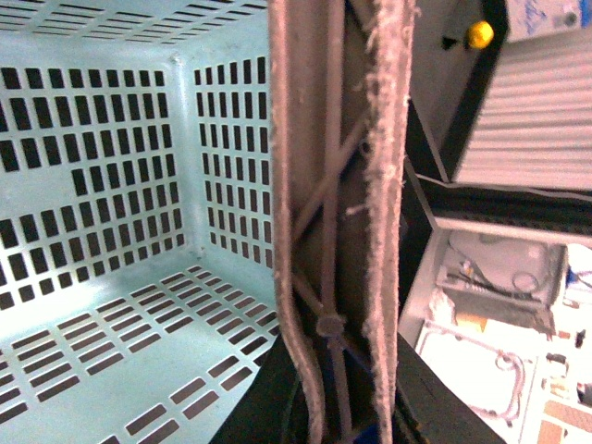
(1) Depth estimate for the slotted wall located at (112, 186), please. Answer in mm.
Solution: It's about 309 millimeters away.
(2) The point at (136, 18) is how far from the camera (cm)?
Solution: The camera is 22.2 centimeters from the point at (136, 18).
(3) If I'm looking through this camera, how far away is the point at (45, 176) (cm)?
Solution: It's 27.2 centimeters away.
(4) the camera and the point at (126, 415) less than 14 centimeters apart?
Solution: No
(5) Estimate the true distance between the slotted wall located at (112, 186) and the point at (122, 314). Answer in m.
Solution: ~0.108 meters
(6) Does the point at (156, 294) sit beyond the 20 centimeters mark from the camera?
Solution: Yes
